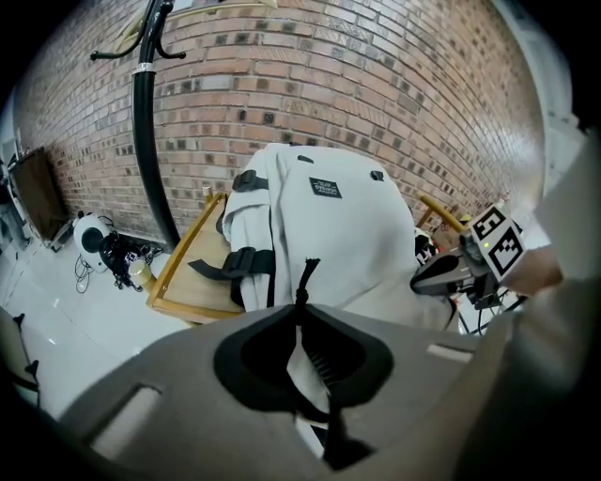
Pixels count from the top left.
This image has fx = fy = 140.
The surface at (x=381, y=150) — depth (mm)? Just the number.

507

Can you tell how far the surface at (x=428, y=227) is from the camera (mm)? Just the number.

828

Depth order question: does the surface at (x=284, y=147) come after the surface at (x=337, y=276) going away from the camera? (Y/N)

Y.

